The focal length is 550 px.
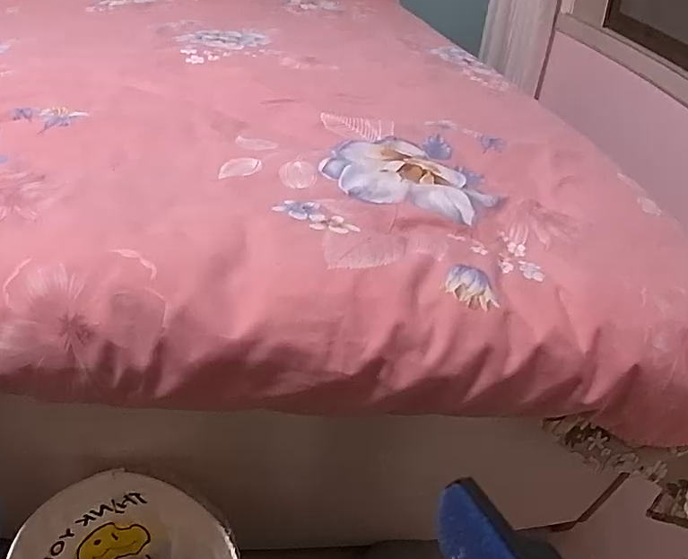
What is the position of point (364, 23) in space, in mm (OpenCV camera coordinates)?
(93, -747, 1498)

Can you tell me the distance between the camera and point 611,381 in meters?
0.475

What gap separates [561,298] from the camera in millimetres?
500

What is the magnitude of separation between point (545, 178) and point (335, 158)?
1.043 feet

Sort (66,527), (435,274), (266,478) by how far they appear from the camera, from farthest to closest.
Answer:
(266,478), (66,527), (435,274)

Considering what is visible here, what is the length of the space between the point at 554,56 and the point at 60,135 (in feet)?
6.540

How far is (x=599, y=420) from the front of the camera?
50.8 cm

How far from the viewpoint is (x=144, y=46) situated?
1038mm

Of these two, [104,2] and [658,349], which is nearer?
[658,349]

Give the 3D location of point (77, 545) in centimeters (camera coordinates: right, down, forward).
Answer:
(-31.0, 32.1, 54.8)

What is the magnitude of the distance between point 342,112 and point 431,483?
1.745ft

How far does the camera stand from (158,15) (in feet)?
4.377

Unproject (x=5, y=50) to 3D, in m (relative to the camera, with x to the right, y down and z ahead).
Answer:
(-0.727, -0.550, 1.000)

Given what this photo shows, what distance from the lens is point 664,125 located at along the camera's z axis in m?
1.465

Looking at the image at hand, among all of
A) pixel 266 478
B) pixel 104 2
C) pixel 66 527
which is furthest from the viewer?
pixel 104 2

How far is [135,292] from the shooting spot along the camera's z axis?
388mm

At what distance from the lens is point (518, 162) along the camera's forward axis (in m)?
0.765

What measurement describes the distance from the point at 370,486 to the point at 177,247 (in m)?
0.417

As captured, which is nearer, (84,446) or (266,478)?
(84,446)

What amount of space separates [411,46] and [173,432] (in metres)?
1.156

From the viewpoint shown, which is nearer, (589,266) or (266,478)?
(589,266)

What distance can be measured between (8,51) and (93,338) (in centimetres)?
99.8

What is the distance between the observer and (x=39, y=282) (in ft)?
1.225
